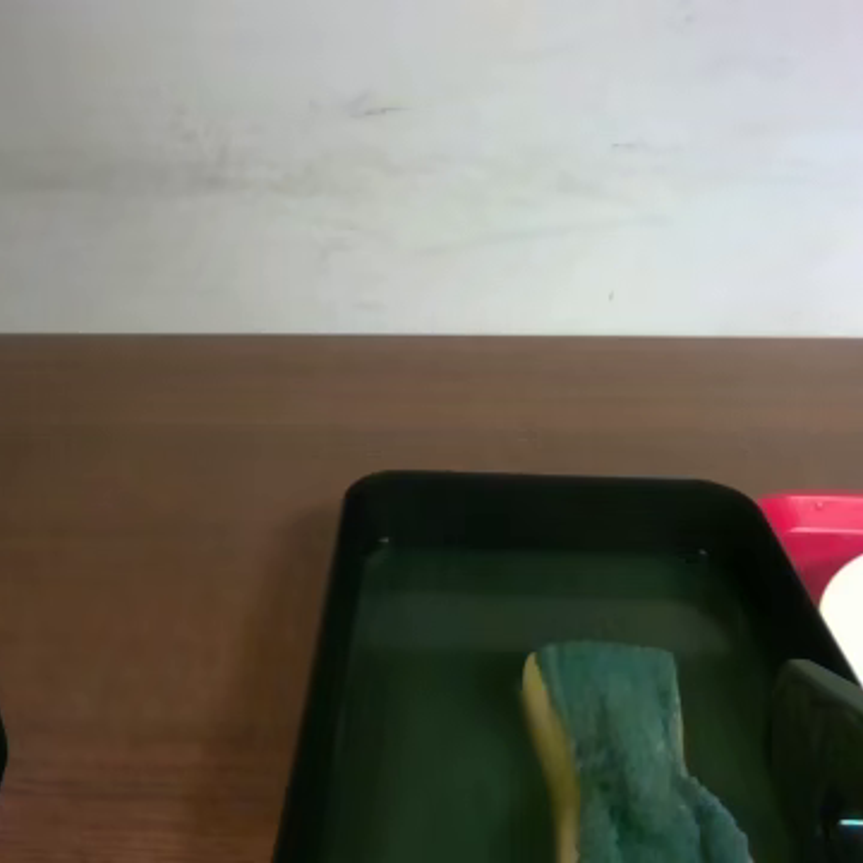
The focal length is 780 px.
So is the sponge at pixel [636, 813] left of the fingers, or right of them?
right
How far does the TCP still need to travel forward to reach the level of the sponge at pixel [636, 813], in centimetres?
8.7 cm
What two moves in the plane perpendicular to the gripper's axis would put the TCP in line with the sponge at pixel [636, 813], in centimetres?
7.4 cm to the right; 13.1 cm down
